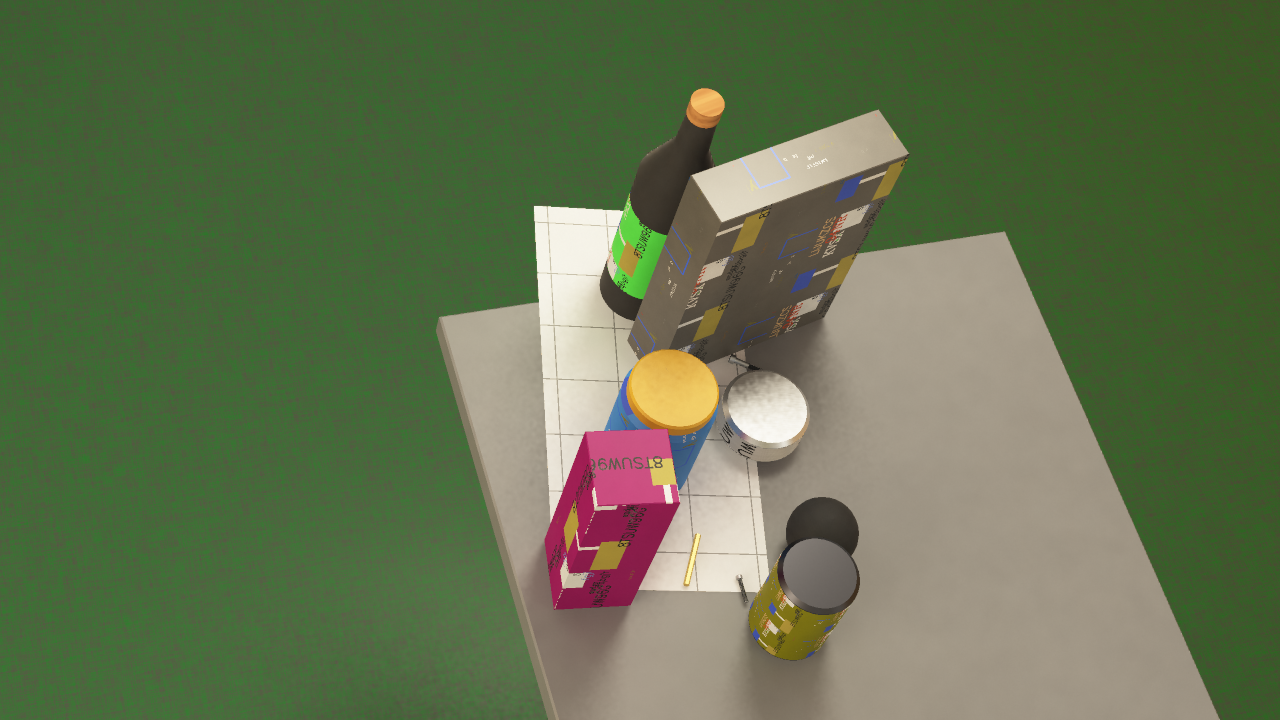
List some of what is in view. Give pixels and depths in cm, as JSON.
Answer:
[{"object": "ball", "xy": [824, 522], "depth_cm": 190.2}, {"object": "bottle", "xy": [657, 204], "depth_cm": 189.1}]

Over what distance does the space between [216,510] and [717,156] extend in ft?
3.05

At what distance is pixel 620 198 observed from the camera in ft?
10.00

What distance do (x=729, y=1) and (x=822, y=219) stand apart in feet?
4.79

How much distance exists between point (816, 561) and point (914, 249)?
45.9cm

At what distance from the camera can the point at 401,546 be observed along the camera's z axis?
2.70m

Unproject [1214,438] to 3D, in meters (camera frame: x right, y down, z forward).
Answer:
(0.827, 0.113, 3.044)

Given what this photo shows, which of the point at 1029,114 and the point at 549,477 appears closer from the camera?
the point at 549,477

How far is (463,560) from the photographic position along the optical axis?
2.71 metres

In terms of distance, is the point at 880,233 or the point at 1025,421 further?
the point at 880,233

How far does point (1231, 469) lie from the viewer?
3.02 m

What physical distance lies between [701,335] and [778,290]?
0.08 m

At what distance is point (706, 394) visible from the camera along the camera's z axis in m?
1.85

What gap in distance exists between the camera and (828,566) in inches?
71.98

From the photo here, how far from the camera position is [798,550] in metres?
1.83

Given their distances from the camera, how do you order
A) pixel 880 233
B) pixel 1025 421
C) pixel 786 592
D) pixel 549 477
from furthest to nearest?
pixel 880 233, pixel 1025 421, pixel 549 477, pixel 786 592

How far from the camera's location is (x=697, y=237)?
1.83m

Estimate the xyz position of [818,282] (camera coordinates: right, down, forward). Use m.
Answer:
(0.170, -0.074, 2.008)
